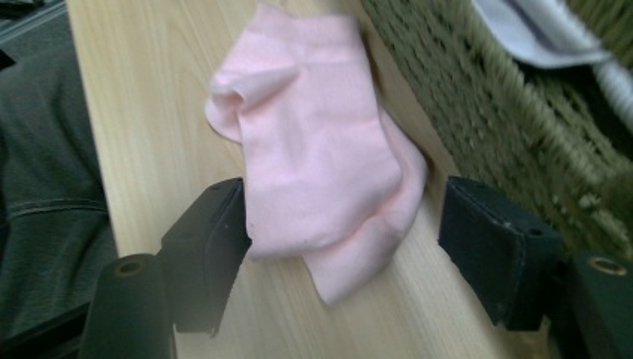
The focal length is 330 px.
Compared with the pink sock at x=314, y=157, the point at x=36, y=50 is farther from the lens by 96.3 cm.
Of the point at x=329, y=18 and the point at x=161, y=335, the more remote from the camera is the point at x=329, y=18.
The depth at the point at x=450, y=148 is 17.4 cm.
In this photo, of the point at x=47, y=96 and the point at x=288, y=255, the one closer to the camera is the point at x=288, y=255.
The point at x=284, y=48 has a depth from the camera of 20.6 cm.
